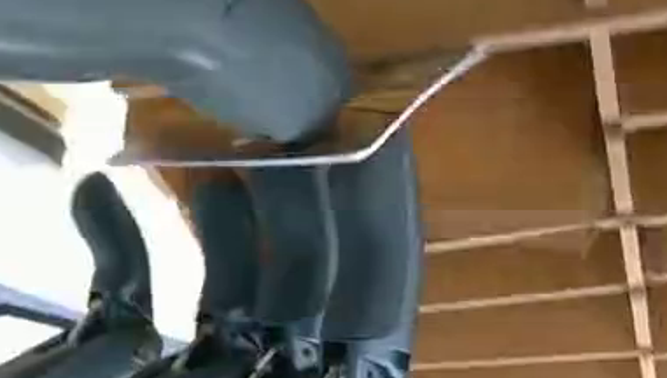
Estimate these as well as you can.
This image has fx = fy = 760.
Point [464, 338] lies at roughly twenty-one centimetres from the camera.
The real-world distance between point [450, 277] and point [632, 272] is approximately five centimetres.
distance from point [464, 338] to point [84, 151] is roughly twenty-one centimetres
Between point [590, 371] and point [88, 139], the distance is twenty-three centimetres.
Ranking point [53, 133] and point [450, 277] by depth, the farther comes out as point [53, 133].
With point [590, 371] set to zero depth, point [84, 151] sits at thirteen centimetres.
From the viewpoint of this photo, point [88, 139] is thirty-four centimetres away.
